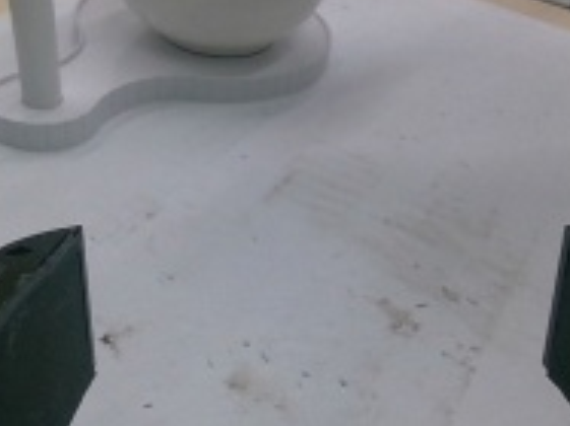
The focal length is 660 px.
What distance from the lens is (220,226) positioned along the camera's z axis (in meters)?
0.303

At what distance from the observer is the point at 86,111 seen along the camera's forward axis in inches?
13.34

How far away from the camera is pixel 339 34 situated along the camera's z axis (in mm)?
497

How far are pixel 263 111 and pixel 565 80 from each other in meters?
0.238

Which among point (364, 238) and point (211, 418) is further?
point (364, 238)

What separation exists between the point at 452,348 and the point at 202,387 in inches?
4.02

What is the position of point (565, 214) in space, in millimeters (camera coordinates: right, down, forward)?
(147, 1, 353)

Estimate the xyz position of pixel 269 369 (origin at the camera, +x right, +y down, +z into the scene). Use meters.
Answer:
(-0.006, 0.058, 0.241)

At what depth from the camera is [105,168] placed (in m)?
0.325

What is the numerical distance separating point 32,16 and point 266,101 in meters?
0.142

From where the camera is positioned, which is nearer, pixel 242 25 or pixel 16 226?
pixel 16 226

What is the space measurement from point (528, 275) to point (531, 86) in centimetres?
20.9

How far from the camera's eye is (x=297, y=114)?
394mm

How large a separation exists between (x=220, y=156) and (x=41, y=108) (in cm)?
9.4

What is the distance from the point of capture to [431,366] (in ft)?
0.835

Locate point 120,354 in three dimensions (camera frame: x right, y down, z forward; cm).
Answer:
(-6.0, 5.2, 23.7)

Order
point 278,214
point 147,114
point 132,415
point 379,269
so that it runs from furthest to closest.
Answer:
point 147,114
point 278,214
point 379,269
point 132,415

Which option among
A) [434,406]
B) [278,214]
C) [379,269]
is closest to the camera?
[434,406]

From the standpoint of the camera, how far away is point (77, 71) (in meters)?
0.371

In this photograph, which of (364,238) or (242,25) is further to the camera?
(242,25)

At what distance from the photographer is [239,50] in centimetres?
39.9

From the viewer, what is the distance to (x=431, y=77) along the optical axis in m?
0.460

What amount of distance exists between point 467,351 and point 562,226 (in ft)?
0.380
